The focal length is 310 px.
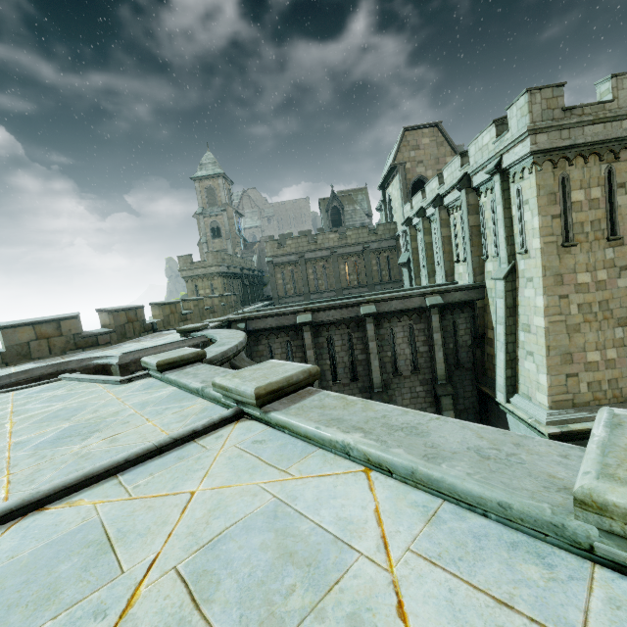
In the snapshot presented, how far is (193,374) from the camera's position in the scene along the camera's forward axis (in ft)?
16.7

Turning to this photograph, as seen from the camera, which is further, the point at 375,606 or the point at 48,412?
the point at 48,412

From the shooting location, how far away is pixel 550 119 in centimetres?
1075

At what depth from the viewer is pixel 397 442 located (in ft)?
7.27

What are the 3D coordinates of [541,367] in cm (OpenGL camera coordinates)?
(858, -205, -1181)

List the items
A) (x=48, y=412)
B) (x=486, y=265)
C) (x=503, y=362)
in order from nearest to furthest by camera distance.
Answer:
(x=48, y=412) → (x=503, y=362) → (x=486, y=265)

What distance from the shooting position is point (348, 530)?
170cm

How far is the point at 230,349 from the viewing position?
7359mm

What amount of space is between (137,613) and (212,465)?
1.15 m

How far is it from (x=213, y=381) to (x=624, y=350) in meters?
14.7

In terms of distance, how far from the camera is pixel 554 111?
10719 millimetres

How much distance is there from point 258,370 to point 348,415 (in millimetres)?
1469

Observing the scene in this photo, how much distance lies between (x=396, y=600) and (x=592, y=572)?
0.82 meters

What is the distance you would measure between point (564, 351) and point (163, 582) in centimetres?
1409

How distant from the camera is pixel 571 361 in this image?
11.5 metres

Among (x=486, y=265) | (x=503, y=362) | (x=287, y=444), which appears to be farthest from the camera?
(x=486, y=265)

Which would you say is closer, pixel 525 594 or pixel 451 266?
pixel 525 594

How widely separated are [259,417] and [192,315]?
18947 millimetres

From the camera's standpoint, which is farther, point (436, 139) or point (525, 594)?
point (436, 139)

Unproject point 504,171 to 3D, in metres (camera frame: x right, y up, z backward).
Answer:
(7.70, 5.72, -12.66)

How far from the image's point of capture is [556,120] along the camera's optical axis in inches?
418

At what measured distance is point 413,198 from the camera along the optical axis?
2414 cm

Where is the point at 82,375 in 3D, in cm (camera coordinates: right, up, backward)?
(-492, -133, -669)
